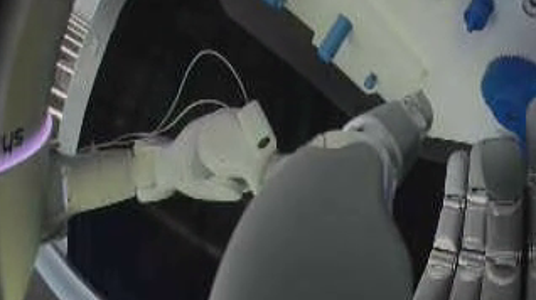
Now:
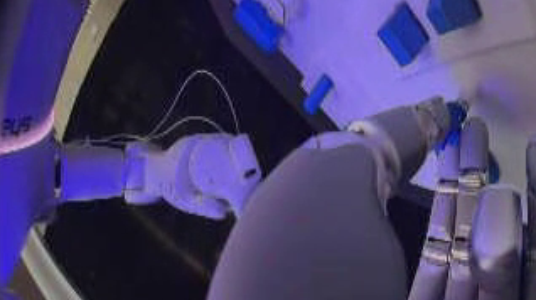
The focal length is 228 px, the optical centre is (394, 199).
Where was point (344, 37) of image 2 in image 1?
out of view
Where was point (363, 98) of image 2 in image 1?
[386, 36]
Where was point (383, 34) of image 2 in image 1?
out of view
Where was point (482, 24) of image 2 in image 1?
out of view
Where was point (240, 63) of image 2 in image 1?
[244, 39]
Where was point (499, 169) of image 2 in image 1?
out of view
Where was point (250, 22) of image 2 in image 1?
out of view
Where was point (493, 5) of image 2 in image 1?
out of view
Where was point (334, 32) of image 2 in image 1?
out of view
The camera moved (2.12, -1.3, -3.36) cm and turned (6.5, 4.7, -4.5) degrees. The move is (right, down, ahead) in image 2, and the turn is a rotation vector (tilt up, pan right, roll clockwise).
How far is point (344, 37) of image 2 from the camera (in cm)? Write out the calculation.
Same point in image 1: out of view, so can't triangulate
Estimated depth ~ 17.4 cm
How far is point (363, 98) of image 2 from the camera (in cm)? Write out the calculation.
Same point in image 1: (386, 36)
Lens distortion: too large to triangulate
Estimated depth ~ 24.2 cm
